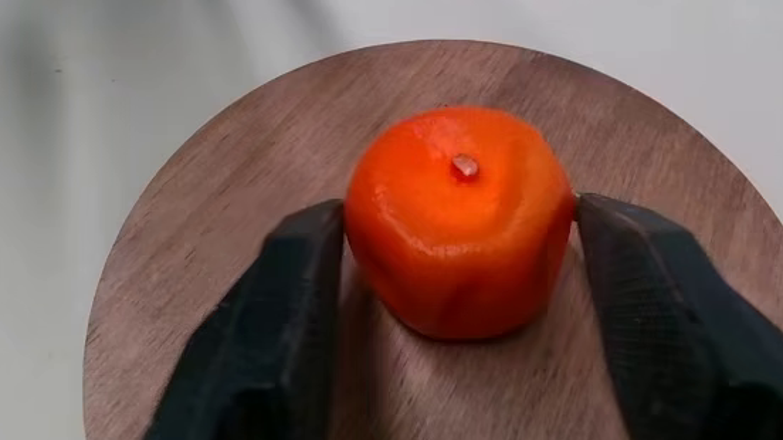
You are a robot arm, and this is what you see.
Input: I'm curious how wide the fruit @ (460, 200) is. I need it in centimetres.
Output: 3.8 centimetres
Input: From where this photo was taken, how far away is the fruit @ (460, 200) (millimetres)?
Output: 90 millimetres
